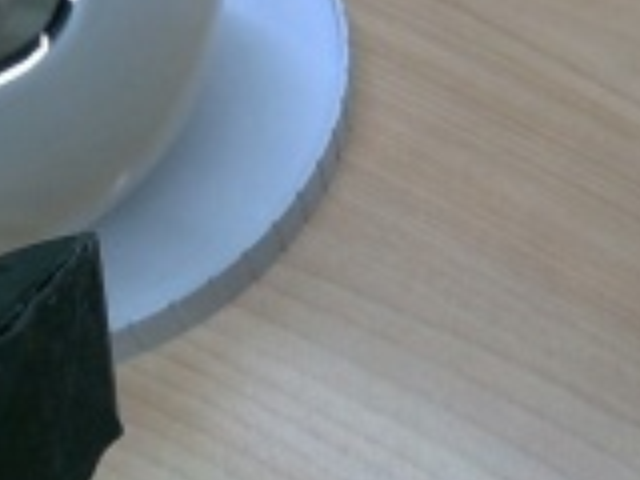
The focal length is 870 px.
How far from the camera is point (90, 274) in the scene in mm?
89

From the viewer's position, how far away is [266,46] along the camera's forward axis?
238 millimetres

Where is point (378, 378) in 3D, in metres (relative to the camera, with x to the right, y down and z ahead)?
(0.014, 0.032, 0.206)

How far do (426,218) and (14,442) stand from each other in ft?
0.522

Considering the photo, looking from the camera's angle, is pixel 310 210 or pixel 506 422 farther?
pixel 310 210

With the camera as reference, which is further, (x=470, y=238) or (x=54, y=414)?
(x=470, y=238)

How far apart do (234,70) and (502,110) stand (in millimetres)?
74

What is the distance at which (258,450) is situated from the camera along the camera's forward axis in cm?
20.0

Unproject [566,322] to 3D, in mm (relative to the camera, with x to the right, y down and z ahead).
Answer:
(60, 20, 208)

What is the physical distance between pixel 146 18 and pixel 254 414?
0.094 meters

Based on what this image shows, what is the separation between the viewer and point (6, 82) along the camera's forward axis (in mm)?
140

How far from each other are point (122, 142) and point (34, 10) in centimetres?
2.8

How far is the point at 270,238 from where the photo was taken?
0.696 ft

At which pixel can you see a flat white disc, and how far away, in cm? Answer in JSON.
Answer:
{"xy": [270, 114], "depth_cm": 22.6}

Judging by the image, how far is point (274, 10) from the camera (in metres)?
0.244

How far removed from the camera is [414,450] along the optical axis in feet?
0.646

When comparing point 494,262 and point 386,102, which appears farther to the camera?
point 386,102

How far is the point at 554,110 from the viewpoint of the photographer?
0.237 m
